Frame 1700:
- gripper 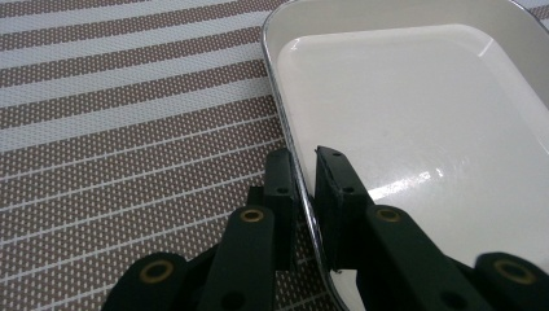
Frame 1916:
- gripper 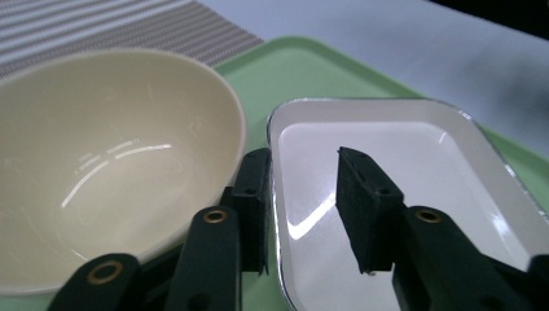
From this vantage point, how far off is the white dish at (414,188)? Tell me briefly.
18.8 cm or so.

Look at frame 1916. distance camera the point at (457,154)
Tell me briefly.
About 20.8 cm from the camera.

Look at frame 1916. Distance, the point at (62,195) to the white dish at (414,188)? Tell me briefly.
Roughly 21.8 cm in a straight line.

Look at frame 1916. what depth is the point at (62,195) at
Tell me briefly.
Somewhere near 16.0 cm.

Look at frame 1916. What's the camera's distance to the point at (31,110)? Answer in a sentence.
The camera is 13.7 cm from the point at (31,110).

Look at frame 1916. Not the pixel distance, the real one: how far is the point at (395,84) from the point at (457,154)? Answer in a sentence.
The distance is about 7.6 cm.

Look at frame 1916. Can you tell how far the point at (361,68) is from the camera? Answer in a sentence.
It's roughly 25.5 cm from the lens.

